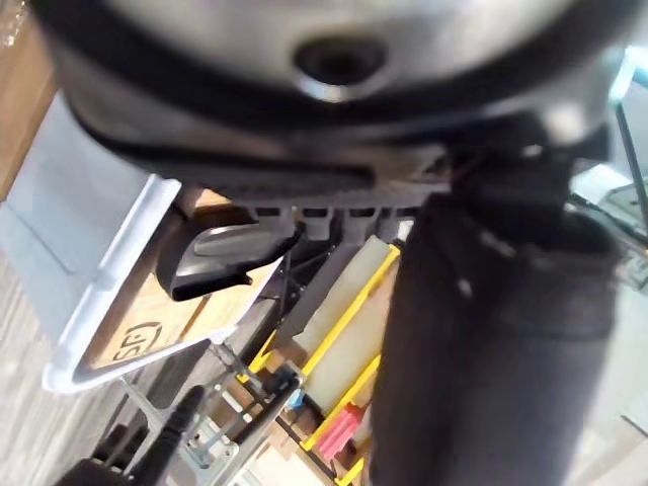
nearer of the point at 140,327 and the point at 246,98 = the point at 246,98
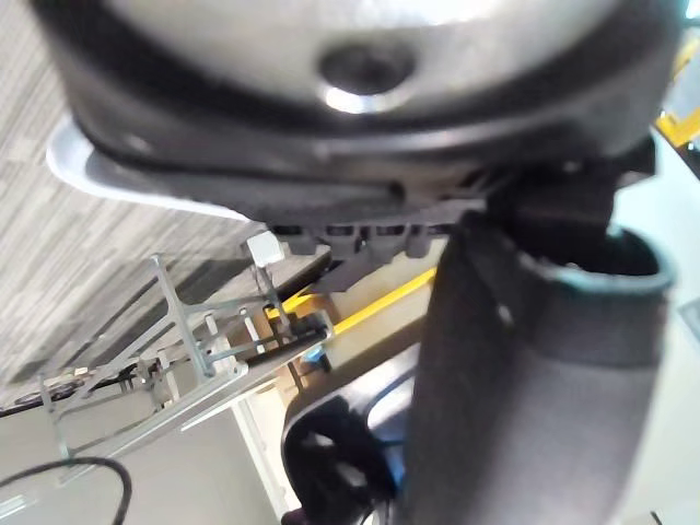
nearer of the point at 13,174 and the point at 36,241 = the point at 13,174
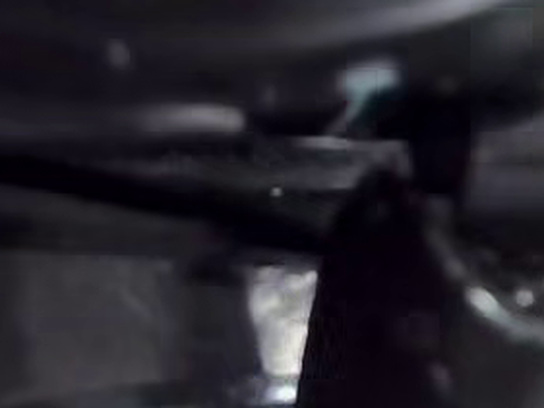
nearer of the point at 138,82 and the point at 285,223 = the point at 138,82
